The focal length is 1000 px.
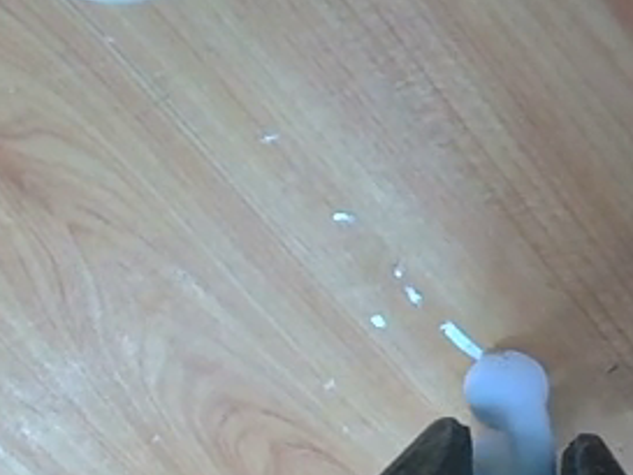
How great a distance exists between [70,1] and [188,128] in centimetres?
2.1

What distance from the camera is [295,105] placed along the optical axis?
140 mm

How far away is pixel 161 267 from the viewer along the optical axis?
6.35 inches

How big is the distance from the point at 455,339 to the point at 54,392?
0.07m

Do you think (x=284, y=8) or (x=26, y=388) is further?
(x=26, y=388)

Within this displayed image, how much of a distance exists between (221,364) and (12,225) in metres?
0.04

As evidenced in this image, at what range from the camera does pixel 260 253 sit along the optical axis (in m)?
0.15

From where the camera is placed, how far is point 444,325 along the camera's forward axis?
5.96 inches

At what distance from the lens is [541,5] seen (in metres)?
0.12

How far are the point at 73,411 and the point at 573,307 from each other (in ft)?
0.29

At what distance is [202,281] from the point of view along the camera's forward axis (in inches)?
6.32

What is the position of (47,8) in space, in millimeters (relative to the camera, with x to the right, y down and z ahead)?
(-34, -30, 145)

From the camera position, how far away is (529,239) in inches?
5.50

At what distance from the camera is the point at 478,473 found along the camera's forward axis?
0.505ft

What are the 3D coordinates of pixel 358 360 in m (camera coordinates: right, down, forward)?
(0.007, 0.020, 0.160)

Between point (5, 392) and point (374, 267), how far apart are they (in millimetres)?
73

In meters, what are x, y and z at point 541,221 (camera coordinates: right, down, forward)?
(0.032, -0.002, 0.138)

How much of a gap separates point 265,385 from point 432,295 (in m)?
0.04

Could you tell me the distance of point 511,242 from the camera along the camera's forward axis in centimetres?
14.1
